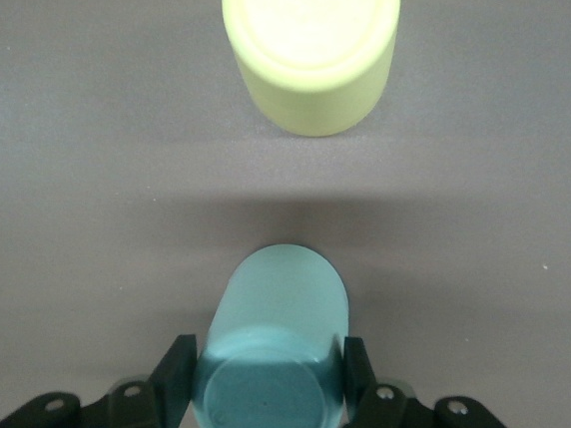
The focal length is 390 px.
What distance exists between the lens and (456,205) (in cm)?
20.2

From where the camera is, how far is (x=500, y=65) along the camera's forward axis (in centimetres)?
19.0

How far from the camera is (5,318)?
235 mm

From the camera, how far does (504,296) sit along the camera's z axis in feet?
0.674

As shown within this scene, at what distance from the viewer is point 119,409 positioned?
4.23 inches

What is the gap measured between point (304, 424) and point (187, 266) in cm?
11.4

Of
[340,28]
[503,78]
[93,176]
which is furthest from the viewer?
[93,176]

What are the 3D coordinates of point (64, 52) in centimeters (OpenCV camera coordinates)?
(-11.9, -8.7, 21.1)

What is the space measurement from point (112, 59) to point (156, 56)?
0.024 meters

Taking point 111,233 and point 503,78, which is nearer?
point 503,78

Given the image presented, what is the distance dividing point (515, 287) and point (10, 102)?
0.296 metres

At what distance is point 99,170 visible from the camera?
0.714 ft

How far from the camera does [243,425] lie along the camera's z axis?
138 millimetres

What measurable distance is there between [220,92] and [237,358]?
0.136m

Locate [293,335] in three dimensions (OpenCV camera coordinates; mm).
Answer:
(3, 44, 138)

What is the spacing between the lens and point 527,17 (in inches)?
7.32

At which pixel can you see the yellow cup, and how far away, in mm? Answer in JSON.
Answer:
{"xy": [312, 44], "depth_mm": 120}

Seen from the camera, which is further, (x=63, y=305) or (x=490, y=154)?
(x=63, y=305)
